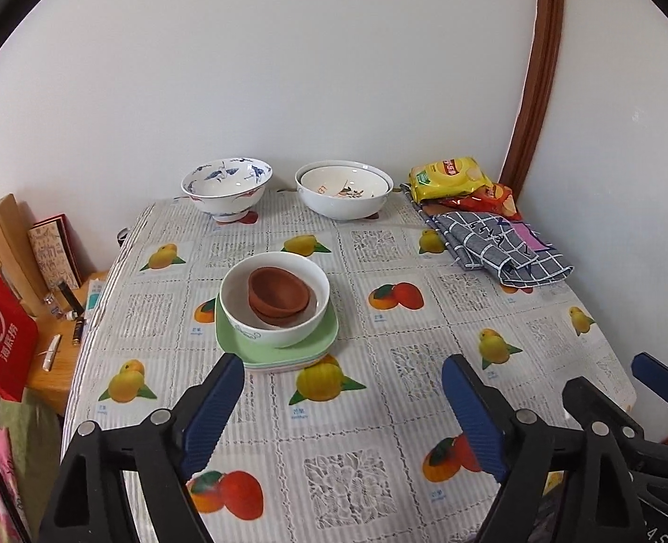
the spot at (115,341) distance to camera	31.2 centimetres
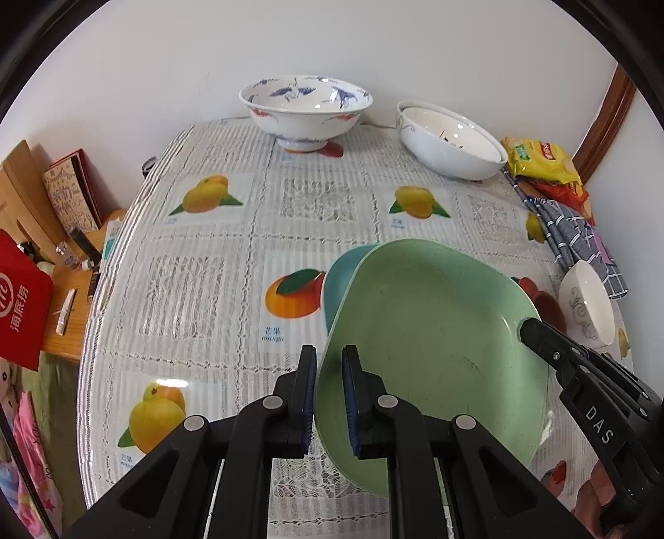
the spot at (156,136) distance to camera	35.8 centimetres
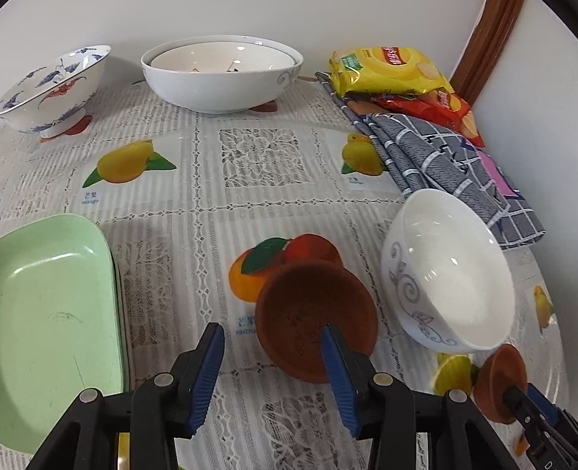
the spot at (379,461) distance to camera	4.0 centimetres
